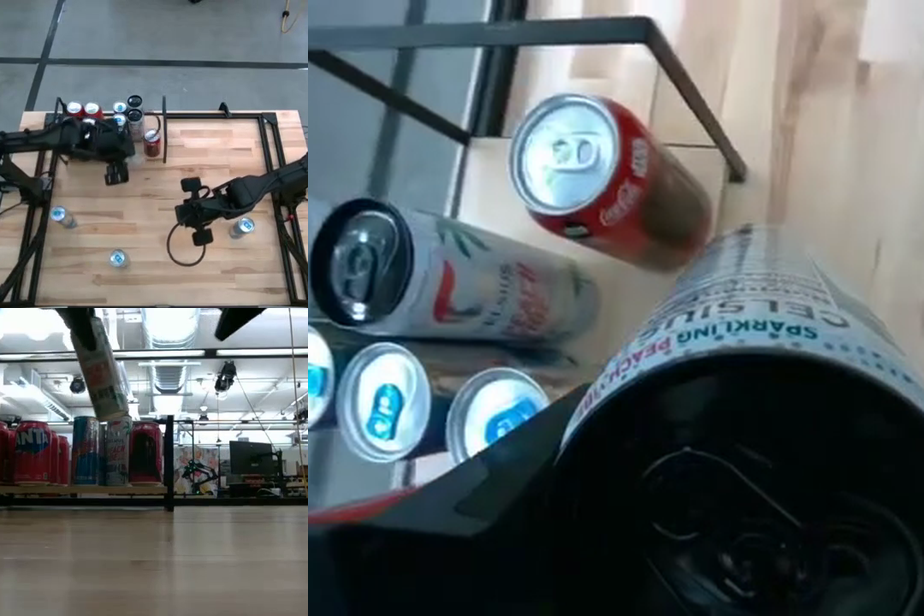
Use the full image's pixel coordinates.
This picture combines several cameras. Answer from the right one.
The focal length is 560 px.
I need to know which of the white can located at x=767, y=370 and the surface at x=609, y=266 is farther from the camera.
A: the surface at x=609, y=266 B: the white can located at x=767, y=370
A
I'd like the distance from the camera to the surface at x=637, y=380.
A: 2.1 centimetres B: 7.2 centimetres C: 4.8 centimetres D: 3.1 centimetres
B
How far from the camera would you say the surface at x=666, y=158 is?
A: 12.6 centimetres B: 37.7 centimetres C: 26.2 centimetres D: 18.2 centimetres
C
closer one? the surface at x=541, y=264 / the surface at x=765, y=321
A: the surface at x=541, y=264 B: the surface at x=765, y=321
B
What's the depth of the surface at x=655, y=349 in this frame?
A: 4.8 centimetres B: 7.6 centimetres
B
